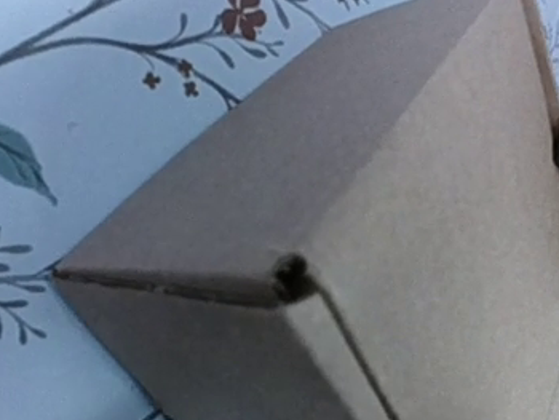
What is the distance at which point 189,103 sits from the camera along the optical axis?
0.397ft

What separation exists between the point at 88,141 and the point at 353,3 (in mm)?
102

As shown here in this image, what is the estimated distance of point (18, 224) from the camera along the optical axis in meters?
0.092

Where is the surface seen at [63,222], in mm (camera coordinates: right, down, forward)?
(-41, 2, 99)

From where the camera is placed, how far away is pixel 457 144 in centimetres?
8.4

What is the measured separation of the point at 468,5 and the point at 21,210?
9.9 cm

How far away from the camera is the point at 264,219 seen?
2.56 inches

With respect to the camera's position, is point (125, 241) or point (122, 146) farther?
point (122, 146)

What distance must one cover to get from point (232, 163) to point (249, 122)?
0.068 feet

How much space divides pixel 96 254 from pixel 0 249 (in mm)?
19

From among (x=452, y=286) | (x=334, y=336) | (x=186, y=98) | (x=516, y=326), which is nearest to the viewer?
(x=334, y=336)

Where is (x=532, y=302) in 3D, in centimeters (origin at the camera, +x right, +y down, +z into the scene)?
(5.5, 2.0, 10.9)

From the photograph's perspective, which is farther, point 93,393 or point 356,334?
point 93,393

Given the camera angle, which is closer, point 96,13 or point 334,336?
point 334,336

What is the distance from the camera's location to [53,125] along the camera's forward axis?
0.098m

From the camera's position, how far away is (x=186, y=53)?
4.72 inches

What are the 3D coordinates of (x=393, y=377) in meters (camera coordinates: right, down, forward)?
(0.014, 0.021, 0.064)

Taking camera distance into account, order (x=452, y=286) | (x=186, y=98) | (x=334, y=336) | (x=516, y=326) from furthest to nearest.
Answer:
(x=186, y=98) → (x=516, y=326) → (x=452, y=286) → (x=334, y=336)

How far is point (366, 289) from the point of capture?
0.200 ft

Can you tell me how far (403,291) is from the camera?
0.222 feet

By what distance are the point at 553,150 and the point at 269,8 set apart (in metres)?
0.085

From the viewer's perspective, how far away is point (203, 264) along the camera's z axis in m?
0.064

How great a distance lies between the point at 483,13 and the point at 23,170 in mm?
94
